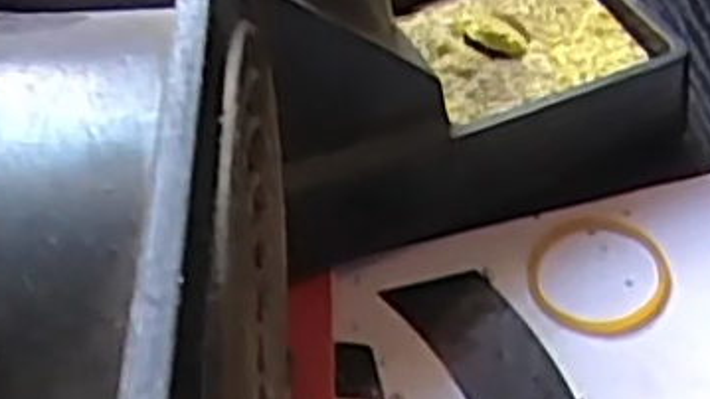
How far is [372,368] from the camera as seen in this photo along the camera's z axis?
24.8 cm

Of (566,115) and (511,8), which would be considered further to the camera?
(511,8)

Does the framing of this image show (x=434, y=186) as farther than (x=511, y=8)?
No

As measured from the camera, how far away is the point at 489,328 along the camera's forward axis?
253mm

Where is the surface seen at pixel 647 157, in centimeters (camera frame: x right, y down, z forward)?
(7.1, -1.0, 28.4)

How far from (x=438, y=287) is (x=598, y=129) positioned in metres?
0.05

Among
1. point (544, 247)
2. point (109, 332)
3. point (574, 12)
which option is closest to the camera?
point (109, 332)

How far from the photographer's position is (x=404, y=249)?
26.7cm

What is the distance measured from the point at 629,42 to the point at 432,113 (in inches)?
2.29

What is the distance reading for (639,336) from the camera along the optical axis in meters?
0.25

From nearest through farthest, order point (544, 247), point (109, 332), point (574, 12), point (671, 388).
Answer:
point (109, 332), point (671, 388), point (544, 247), point (574, 12)

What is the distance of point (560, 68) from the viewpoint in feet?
0.92

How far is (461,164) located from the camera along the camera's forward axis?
0.863 ft

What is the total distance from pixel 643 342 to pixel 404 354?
0.05 meters

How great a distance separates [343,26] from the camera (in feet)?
0.78

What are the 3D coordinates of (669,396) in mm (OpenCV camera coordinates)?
(63, 40, 236)

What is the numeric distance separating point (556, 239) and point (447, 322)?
0.105 ft

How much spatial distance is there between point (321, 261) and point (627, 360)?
6.9 centimetres

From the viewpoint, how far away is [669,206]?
0.881 ft

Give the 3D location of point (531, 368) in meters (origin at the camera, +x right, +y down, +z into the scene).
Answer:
(0.036, 0.035, 0.243)

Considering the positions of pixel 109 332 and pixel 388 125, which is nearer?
pixel 109 332

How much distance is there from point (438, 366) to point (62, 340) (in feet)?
0.47

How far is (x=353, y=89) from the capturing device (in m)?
0.25
